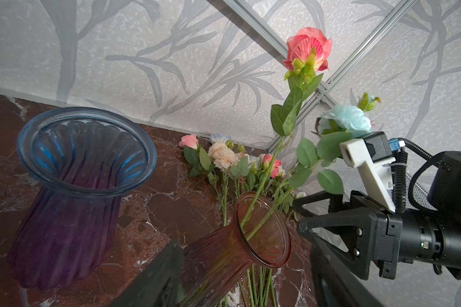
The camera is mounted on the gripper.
To give the reddish vase at <218, 258> more sideways clearance from the purple vase at <87, 152>, which way should the reddish vase at <218, 258> be slid in the image, left or right? Answer: Right
If I'm looking into the lens and want the reddish vase at <218, 258> moved next to the purple vase at <87, 152>, do I move it to my right or left? Answer: Right
If y counts upward from the bottom of the image, does min(y of the reddish vase at <218, 258>, y of the purple vase at <87, 152>) equal the y of the reddish vase at <218, 258>? Answer: Yes
Turn the image a quarter turn anticlockwise: which of the purple vase at <87, 152> or the reddish vase at <218, 258> is then nearer the right-hand edge? Answer: The reddish vase
